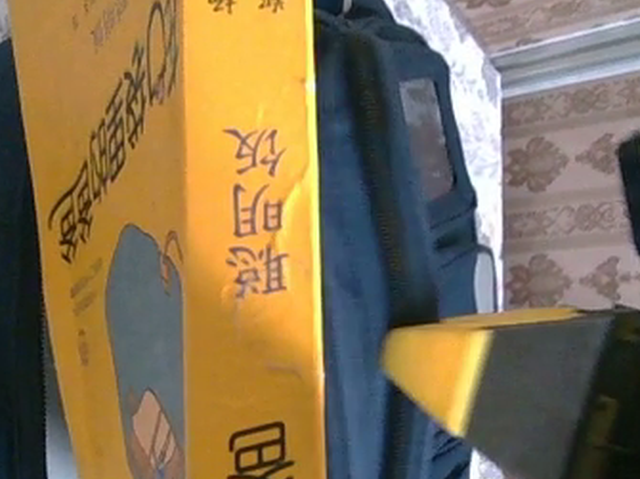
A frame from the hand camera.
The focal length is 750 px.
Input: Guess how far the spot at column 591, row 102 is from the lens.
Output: Approximately 87.5 cm
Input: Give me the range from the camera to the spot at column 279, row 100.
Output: Approximately 6.9 cm
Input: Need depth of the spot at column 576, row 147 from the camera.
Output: Approximately 86.7 cm
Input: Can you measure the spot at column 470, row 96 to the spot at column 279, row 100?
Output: Approximately 74.3 cm
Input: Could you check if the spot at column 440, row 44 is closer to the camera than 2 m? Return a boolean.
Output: True
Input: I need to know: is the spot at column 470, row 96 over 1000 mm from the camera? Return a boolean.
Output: False
